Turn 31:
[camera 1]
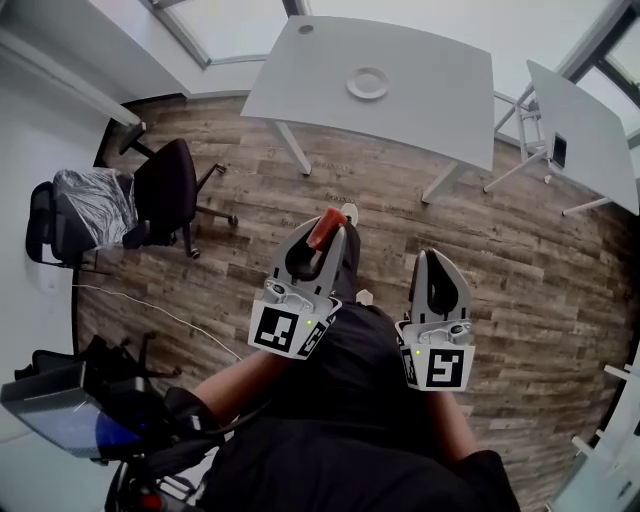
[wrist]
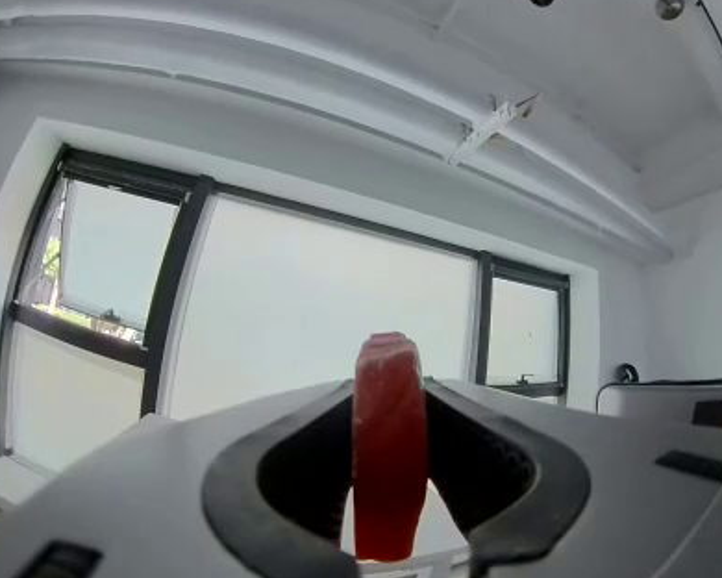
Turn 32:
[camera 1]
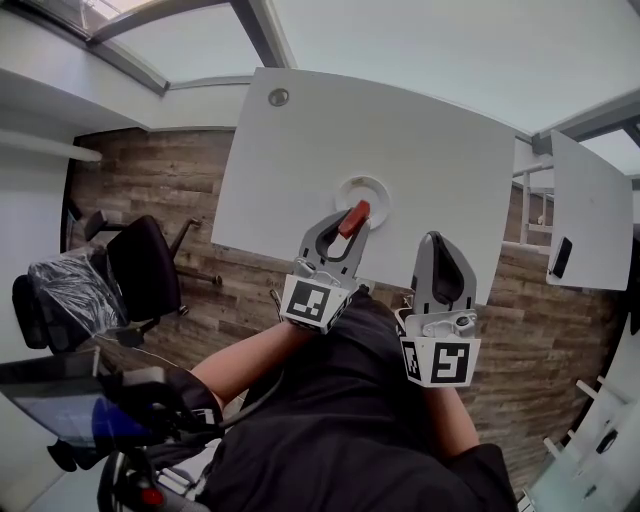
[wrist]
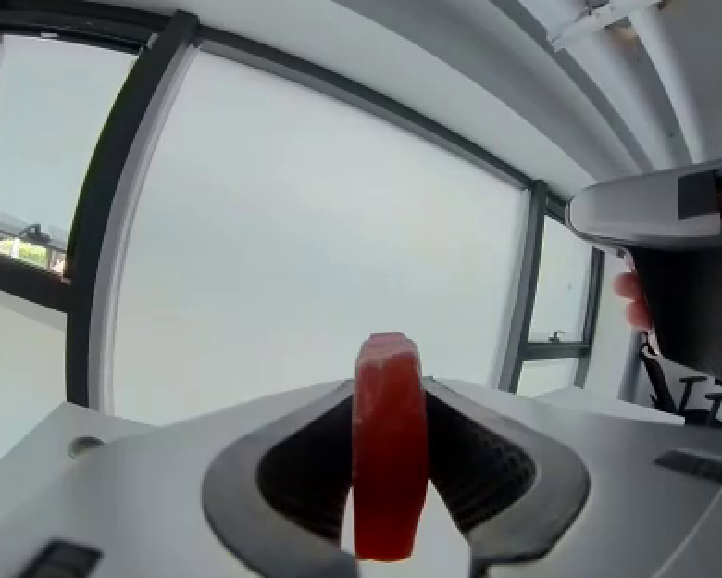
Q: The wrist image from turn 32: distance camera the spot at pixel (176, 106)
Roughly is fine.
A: 0.7 m
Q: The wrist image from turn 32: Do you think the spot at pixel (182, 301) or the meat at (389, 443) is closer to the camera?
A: the meat at (389, 443)
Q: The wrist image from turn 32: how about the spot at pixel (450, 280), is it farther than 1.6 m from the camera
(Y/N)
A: N
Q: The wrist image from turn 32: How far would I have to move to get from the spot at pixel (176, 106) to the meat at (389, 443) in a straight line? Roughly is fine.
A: 1.0 m
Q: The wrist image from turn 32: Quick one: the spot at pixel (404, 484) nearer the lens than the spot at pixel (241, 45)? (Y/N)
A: Y
